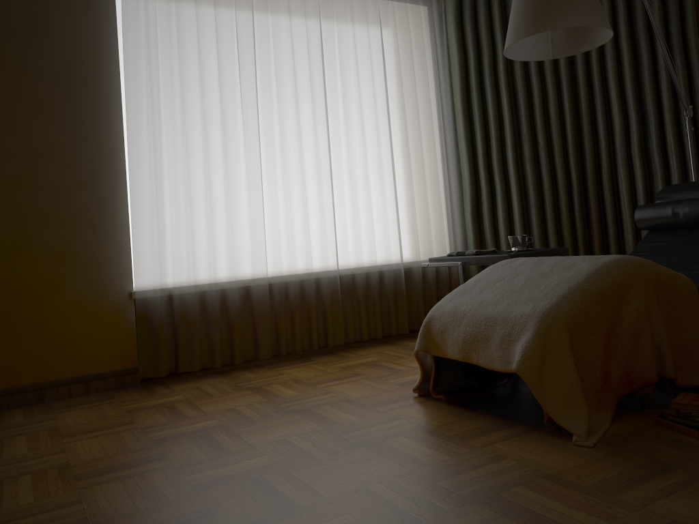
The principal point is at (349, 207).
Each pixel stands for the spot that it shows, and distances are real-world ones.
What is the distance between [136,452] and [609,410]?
1.55 metres

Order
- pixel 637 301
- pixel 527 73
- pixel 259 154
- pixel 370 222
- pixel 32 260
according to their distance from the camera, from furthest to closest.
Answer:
pixel 527 73, pixel 370 222, pixel 259 154, pixel 32 260, pixel 637 301

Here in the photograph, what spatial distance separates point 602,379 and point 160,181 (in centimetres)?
226

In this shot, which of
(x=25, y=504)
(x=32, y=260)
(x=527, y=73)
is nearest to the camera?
(x=25, y=504)

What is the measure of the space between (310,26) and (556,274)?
2.25 metres

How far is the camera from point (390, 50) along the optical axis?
3.94 m

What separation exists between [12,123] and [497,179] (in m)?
2.81

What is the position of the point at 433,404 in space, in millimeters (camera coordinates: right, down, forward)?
(316, 744, 2281)

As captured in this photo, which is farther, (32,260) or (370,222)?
(370,222)

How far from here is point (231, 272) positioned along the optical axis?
324cm

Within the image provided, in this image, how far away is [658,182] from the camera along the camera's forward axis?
12.2ft

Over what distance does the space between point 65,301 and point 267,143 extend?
133 cm

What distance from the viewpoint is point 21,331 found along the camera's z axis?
283cm

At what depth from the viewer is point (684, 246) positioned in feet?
9.08

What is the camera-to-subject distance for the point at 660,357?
2.04 meters

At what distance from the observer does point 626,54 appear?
3.80m

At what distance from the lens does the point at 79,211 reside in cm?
300

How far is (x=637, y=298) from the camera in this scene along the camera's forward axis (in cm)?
204

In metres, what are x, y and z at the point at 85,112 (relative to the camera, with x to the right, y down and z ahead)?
(-1.34, -0.48, 3.06)

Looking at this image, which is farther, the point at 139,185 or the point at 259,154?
the point at 259,154

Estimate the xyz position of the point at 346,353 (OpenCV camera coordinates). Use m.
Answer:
(-0.02, 0.84, 3.49)

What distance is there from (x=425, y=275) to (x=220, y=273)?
1376 millimetres

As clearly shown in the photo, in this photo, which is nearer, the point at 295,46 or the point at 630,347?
the point at 630,347
